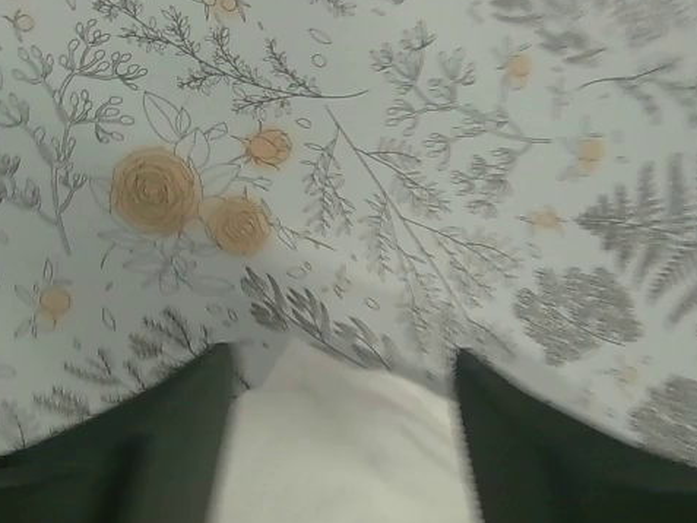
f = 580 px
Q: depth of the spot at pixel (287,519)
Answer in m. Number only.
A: 0.273
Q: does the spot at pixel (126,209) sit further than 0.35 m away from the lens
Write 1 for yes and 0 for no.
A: 0
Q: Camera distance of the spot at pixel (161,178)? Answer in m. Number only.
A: 0.262
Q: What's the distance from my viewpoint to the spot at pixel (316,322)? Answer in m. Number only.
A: 0.275
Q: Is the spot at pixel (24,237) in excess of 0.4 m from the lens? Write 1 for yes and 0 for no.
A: 0
